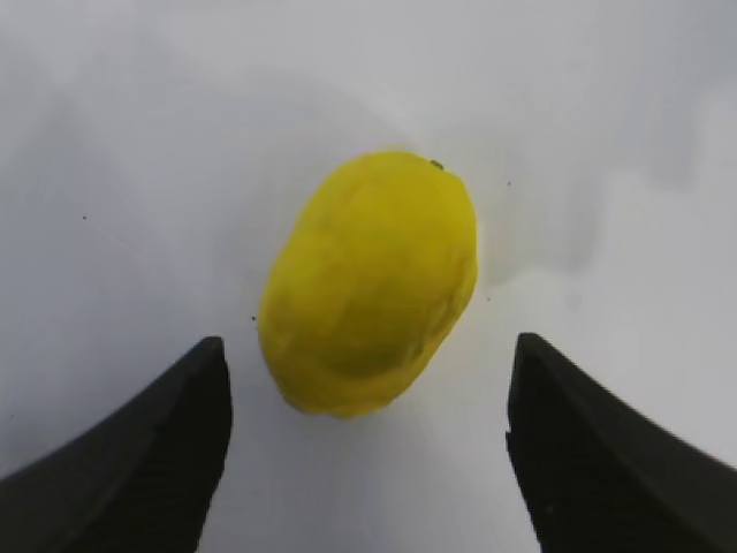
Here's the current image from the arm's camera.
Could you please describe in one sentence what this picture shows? A yellow, lemon-like object rests on a pale, lightly speckled surface, with two dark gripper fingers visible at the lower left and lower right.
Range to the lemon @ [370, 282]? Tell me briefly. Roughly 12.3 cm.
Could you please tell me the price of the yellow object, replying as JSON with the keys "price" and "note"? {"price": null, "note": "The price of the yellow object can't be determined from the photo."}
